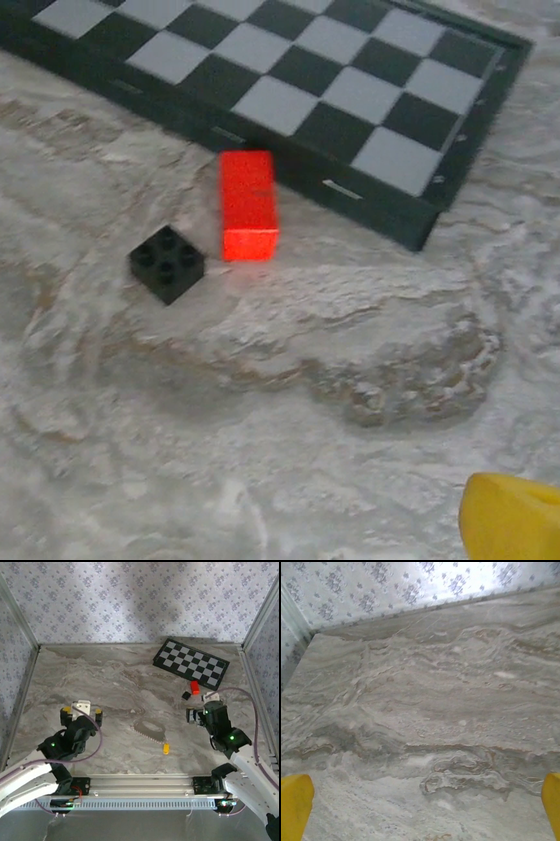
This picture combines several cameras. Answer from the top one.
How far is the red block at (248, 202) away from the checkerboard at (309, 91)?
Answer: 0.092 m
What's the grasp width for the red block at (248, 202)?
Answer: 0.031 m
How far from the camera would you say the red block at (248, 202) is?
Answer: 0.284 m
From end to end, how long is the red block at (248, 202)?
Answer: 0.067 m
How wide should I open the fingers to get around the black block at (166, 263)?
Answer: 0.036 m
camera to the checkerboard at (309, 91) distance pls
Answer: 0.315 m
